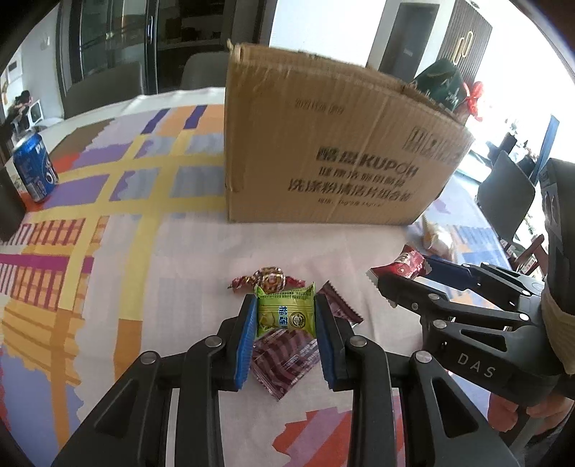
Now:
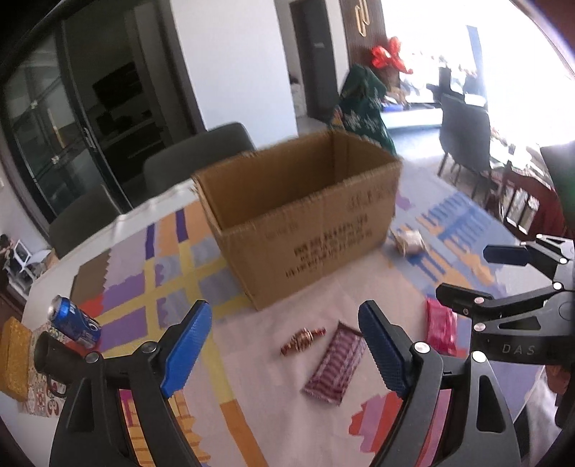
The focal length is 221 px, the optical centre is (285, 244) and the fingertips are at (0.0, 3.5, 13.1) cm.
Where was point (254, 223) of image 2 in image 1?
[291, 66]
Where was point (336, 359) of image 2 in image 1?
[302, 331]
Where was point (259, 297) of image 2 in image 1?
[239, 196]
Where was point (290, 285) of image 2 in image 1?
[286, 204]
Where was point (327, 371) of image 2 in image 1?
[282, 343]
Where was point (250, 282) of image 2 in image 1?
[238, 163]
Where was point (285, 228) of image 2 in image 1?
[325, 106]
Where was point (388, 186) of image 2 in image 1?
[453, 151]
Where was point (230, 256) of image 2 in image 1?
[236, 102]
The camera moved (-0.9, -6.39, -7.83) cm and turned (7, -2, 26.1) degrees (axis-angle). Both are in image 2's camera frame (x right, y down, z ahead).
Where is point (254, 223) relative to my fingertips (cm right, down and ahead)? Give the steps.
Same point in image 1: (291, 66)
Lens distortion: too large to triangulate
Depth by eye ≈ 18.8 cm
Right of the camera = (x − centre x) × depth / focal length = (254 − 285) × 18.8 / 221 = -2.6 cm
Down from the camera = (y − centre y) × depth / focal length = (223 − 244) × 18.8 / 221 = -1.8 cm
From the fingertips = (right, down, depth) − fingertips = (-2.6, -1.8, 18.8) − (0.0, 3.5, 13.1) = (-2.6, -5.3, 5.7) cm
Would closing now pinch that exact spot? no
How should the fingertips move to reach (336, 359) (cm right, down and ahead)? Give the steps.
Same point in image 1: (302, 331)
Lens distortion: too large to triangulate
Depth by eye ≈ 22.6 cm
Right of the camera ≈ 5.9 cm
Down from the camera ≈ 13.3 cm
From the fingertips = (right, down, depth) − fingertips = (5.9, 13.3, 22.6) − (0.0, 3.5, 13.1) = (5.9, 9.8, 9.5) cm
Would closing now pinch that exact spot? no
